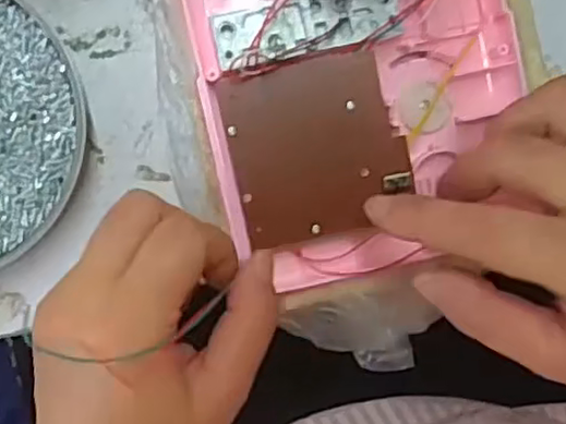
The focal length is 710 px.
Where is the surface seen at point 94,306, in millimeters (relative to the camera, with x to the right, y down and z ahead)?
(-66, 33, 250)

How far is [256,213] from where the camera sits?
0.985 feet

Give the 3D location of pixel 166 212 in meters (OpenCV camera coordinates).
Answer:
(-0.044, 0.000, 0.269)

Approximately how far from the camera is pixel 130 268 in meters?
0.25

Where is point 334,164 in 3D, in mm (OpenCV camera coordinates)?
(22, -20, 301)

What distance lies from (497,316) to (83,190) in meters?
0.19

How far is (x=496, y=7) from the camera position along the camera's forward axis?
297 millimetres

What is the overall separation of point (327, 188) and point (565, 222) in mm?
105

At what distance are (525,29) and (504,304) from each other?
0.394 ft

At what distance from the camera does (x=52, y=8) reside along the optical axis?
0.32 m

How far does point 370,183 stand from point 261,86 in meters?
0.06

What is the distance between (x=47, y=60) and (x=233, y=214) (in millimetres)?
102

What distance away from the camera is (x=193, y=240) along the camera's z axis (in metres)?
0.26

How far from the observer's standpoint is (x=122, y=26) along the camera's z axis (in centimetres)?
32.4

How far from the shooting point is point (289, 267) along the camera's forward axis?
0.30m

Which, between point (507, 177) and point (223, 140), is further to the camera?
point (223, 140)

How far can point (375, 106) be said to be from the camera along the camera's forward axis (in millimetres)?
297

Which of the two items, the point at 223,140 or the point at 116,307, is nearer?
the point at 116,307

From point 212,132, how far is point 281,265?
0.06 m

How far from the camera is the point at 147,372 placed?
0.25m
